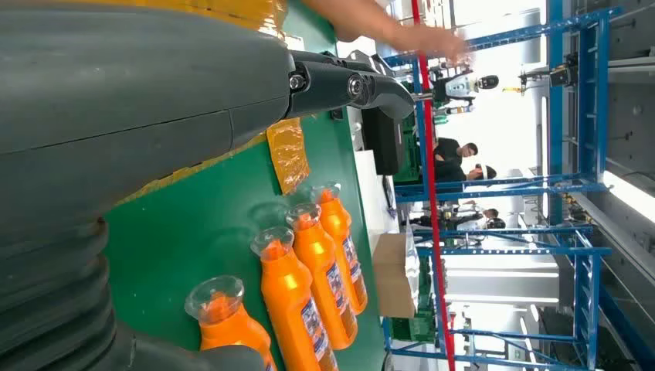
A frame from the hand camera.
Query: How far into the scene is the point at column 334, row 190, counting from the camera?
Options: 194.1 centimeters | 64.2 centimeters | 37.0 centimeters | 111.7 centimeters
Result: 64.2 centimeters
